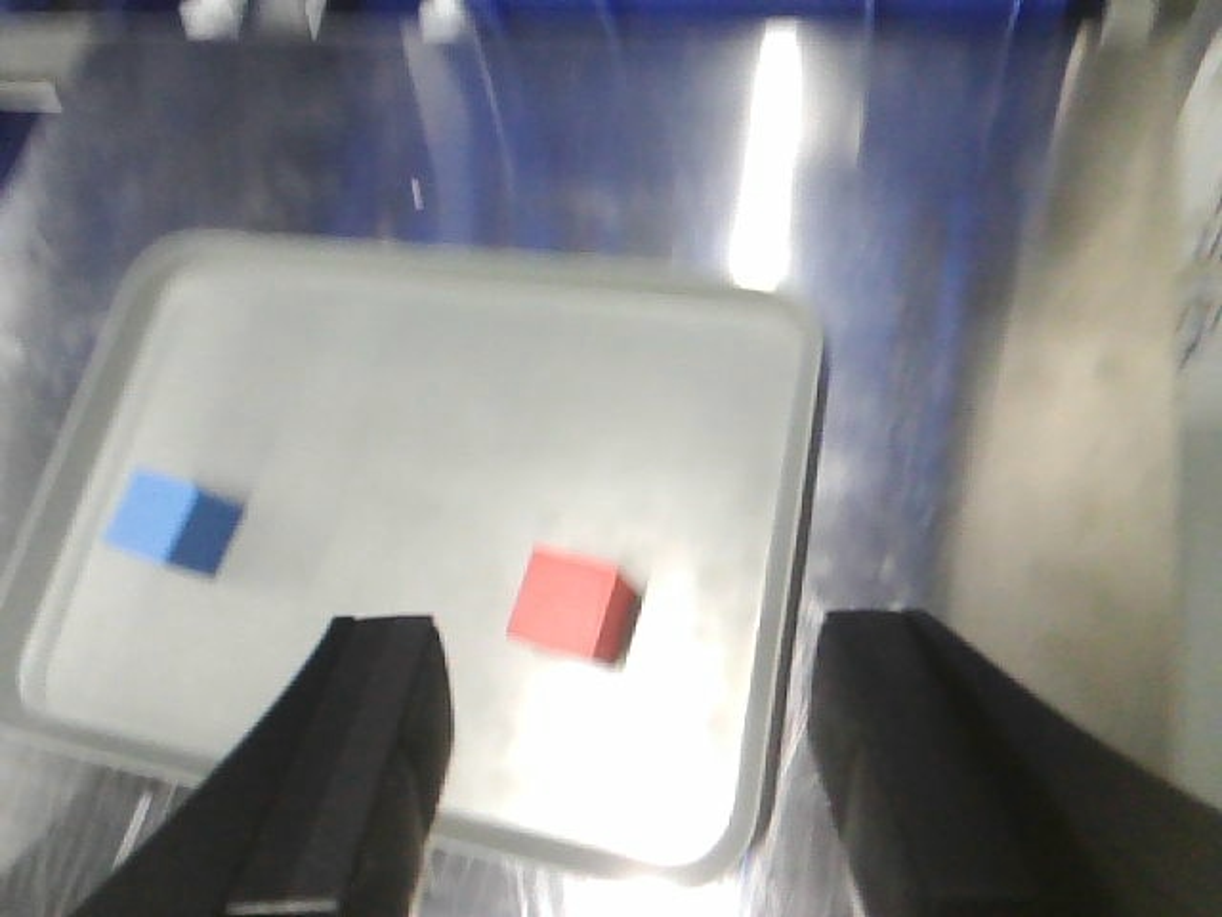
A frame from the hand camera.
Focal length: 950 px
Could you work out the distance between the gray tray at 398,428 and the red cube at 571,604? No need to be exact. 13 cm.
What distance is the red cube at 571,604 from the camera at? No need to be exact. 34 cm.
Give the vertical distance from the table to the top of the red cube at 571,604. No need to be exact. 4 cm.
